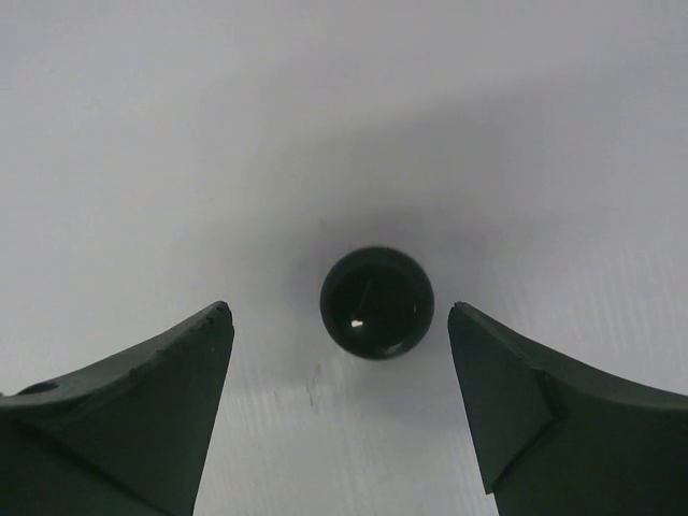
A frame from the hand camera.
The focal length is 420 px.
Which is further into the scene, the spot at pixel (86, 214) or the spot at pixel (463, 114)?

spot at pixel (86, 214)

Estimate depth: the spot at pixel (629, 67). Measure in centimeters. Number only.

17.4

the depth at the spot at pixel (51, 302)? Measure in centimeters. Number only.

22.7

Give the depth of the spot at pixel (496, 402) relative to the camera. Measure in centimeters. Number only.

10.6

